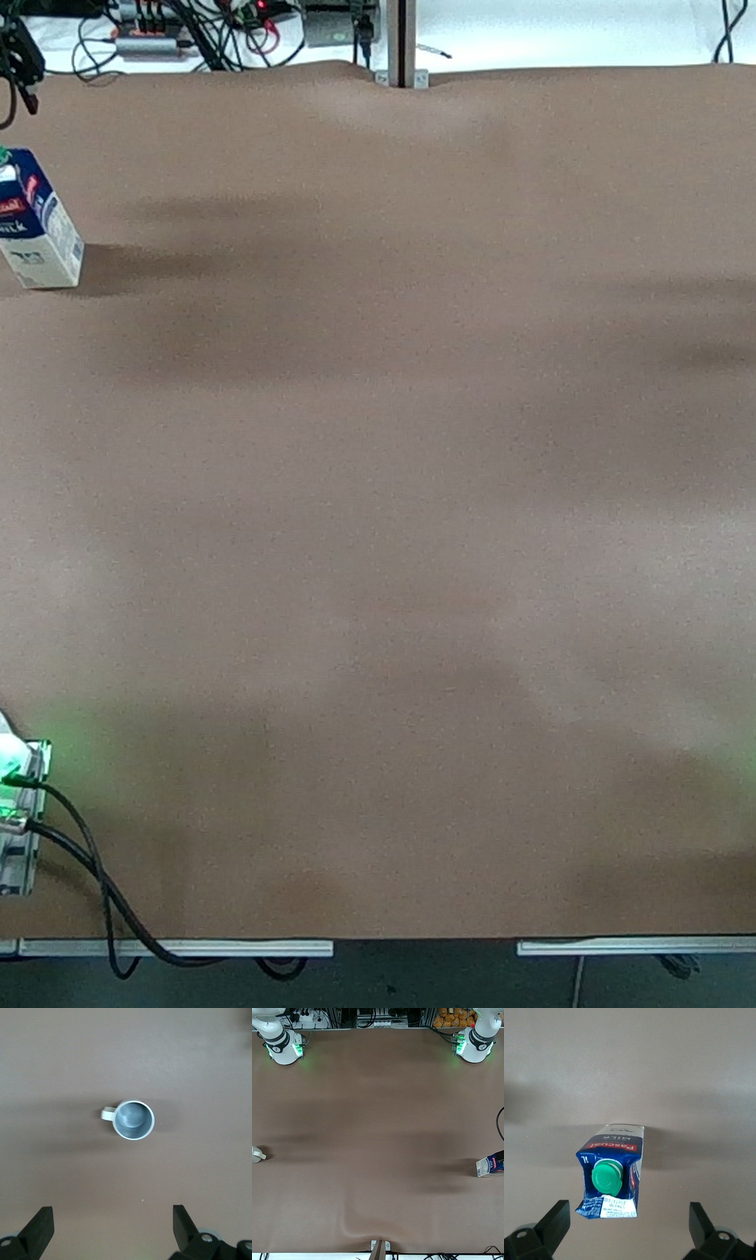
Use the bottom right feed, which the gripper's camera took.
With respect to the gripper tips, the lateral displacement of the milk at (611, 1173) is 2 cm left.
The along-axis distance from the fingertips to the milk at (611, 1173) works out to 4 cm.
